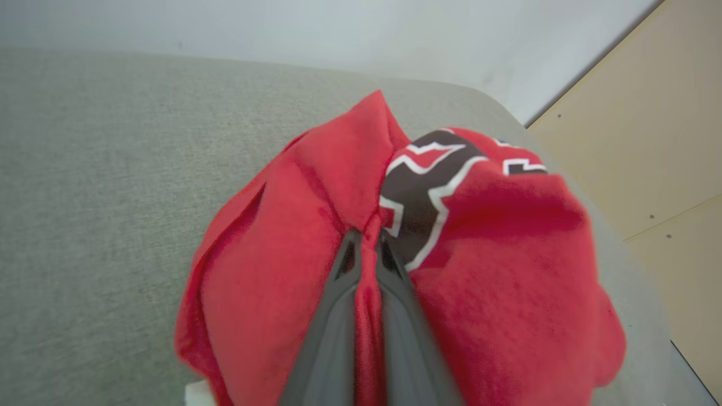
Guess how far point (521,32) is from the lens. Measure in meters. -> 0.65m
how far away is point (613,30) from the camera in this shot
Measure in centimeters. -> 84cm
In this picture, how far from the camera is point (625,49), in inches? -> 35in
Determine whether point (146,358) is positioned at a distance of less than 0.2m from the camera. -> Yes
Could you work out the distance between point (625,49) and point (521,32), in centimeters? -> 56cm
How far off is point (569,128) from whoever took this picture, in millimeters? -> 1049mm
